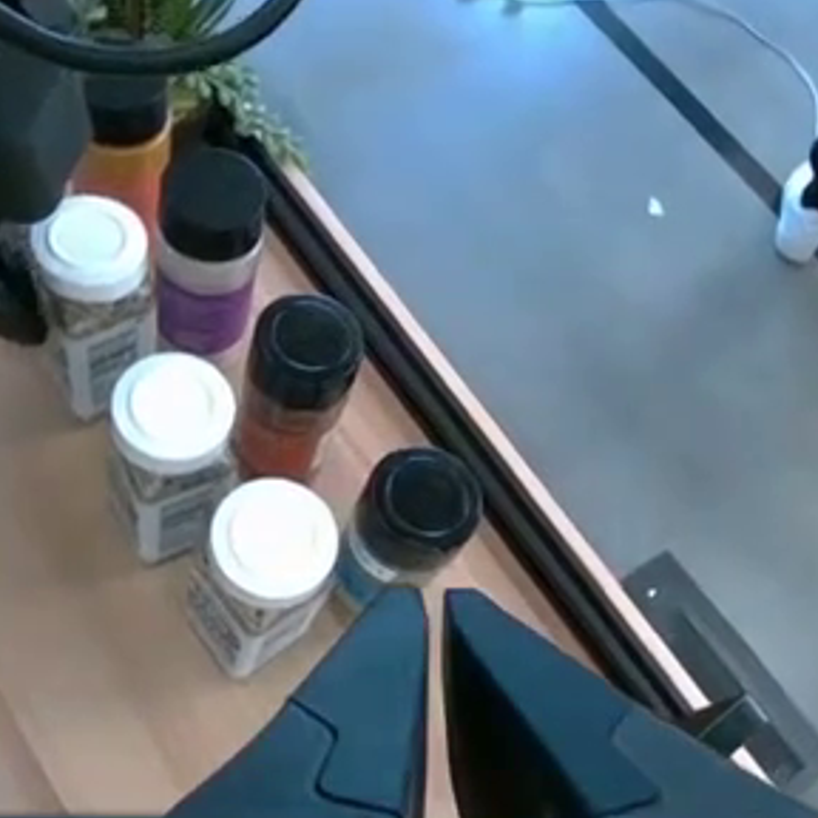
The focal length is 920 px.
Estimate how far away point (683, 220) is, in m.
1.796
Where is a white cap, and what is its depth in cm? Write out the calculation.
Pixel: (271, 546)
Edge pixels: (227, 496), (320, 588)
Apparent size = √((320 − 227)² + (588 − 496)²) = 131 px
True size ≈ 4.6 cm
Distance = focal length × true size / apparent size = 920 × 4.6 / 131 = 32.3 cm
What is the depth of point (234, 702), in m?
0.398
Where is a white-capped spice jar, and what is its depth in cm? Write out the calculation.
Pixel: (89, 240)
Edge pixels: (45, 314), (151, 294)
Apparent size = √((151 − 45)² + (314 − 294)²) = 108 px
True size ≈ 4.3 cm
Distance = focal length × true size / apparent size = 920 × 4.3 / 108 = 36.6 cm
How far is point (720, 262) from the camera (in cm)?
176.1
